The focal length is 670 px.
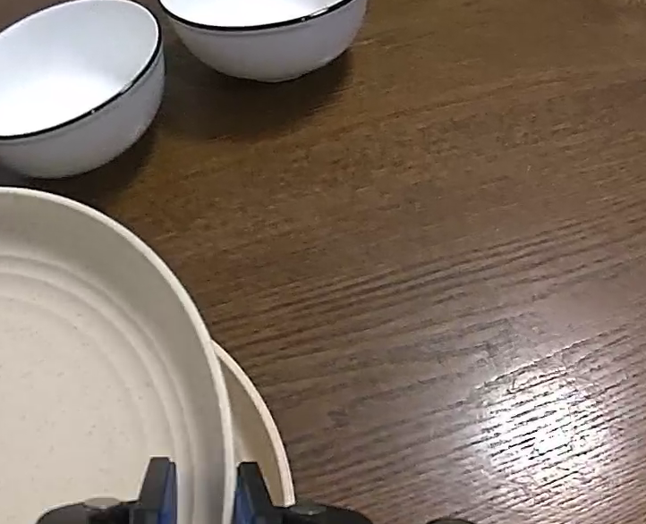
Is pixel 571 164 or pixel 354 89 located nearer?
pixel 571 164

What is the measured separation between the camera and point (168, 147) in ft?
1.132

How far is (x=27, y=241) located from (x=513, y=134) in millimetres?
249

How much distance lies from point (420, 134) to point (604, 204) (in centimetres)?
10.0

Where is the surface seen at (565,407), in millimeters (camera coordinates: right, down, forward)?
(98, 55, 249)

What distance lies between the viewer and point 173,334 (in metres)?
0.161

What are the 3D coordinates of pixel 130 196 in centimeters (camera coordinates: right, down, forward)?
(-9.7, -3.4, 32.7)

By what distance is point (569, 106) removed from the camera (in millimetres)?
346

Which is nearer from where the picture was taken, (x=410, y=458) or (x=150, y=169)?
(x=410, y=458)

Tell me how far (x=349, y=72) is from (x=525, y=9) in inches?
5.41

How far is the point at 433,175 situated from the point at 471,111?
0.053 meters

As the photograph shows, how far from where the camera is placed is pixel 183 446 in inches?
6.05

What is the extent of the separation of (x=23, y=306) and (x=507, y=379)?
7.18 inches

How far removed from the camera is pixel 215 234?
0.308 meters

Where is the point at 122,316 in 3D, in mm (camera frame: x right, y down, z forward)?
(-53, 15, 172)

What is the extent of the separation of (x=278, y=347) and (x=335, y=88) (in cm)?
16.3

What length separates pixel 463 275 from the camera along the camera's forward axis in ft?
0.940

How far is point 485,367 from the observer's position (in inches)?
10.28

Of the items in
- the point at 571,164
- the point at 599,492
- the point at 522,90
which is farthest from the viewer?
the point at 522,90

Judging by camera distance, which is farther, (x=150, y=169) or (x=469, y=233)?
(x=150, y=169)

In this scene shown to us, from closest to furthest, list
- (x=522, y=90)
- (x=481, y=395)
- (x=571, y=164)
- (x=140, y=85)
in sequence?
(x=481, y=395), (x=140, y=85), (x=571, y=164), (x=522, y=90)

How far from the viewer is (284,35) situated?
1.014ft

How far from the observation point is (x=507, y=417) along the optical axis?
0.248m
